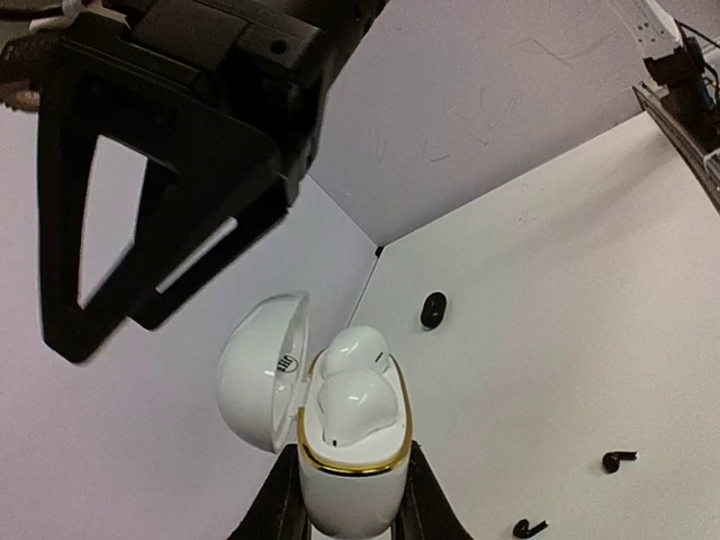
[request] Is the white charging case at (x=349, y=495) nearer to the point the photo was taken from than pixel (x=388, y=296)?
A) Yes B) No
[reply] A) Yes
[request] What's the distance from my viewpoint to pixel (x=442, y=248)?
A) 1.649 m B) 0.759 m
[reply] B) 0.759 m
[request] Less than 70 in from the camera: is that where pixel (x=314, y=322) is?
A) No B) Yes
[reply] B) Yes
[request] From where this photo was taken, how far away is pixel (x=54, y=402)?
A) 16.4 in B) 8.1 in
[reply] A) 16.4 in
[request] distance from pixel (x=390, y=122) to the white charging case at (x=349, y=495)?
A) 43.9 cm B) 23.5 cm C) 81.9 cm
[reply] C) 81.9 cm
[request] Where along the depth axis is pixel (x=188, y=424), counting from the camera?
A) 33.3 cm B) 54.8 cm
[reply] B) 54.8 cm
